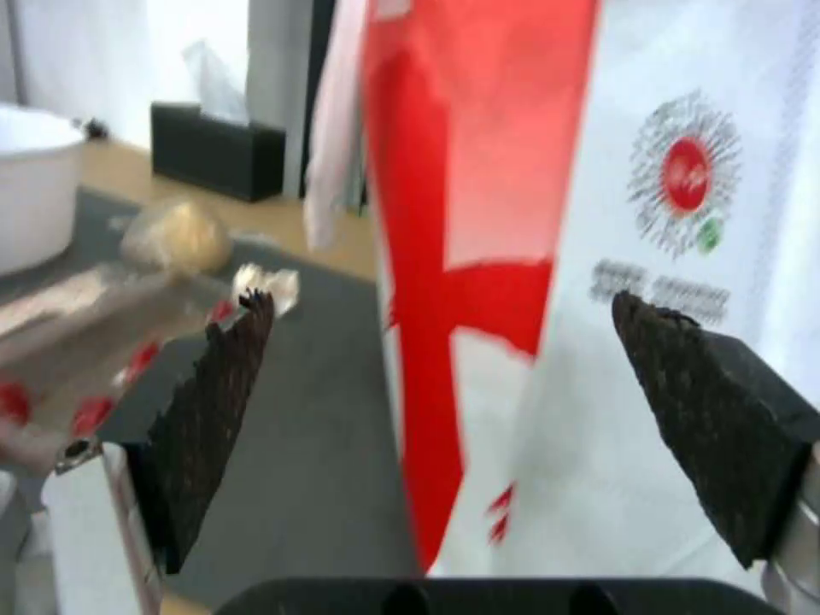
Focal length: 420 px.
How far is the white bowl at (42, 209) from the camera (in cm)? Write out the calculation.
Real span ≈ 15.7 cm
Edge pixels: (42, 112), (42, 262)
Span in pixels = 262 − 112 = 150 px
Depth = focal length × real span / span in pixels = 420 × 15.7 / 150 = 44.0 cm
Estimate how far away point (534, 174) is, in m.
0.16
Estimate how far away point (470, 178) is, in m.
0.18
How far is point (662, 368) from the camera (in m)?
0.11
